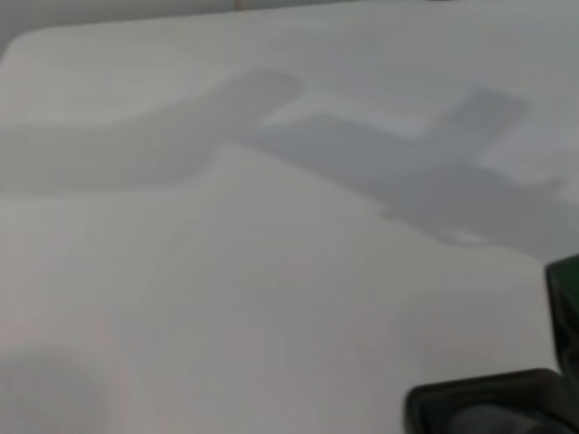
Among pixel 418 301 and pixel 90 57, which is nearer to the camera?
pixel 418 301

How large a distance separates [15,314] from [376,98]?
0.281 m

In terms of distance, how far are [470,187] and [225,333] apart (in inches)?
6.98

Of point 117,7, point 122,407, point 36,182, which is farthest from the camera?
point 117,7

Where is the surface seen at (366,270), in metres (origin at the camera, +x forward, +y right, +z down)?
(0.348, 0.040, 0.028)

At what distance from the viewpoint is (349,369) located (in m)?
0.300

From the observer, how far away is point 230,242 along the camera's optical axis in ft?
1.215

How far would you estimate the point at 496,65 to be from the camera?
51.6cm

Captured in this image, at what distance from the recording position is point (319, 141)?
1.454 ft

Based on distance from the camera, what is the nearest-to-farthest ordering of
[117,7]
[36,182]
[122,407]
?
1. [122,407]
2. [36,182]
3. [117,7]

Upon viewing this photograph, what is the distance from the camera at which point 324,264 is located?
1.159 feet

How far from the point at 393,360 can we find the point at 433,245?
83mm

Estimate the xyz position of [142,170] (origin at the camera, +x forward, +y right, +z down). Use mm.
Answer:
(426, -93, -29)

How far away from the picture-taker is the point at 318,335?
0.316 meters

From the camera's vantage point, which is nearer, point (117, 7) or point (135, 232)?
point (135, 232)

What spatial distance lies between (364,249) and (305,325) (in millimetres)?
62

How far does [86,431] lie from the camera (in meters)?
0.281

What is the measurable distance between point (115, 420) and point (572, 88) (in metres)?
0.390

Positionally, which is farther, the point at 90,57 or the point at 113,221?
the point at 90,57

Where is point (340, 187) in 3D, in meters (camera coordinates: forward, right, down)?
(0.404, 0.031, -0.018)

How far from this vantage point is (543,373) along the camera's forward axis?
0.287m

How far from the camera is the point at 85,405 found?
0.292 meters

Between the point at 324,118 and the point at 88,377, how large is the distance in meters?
0.244
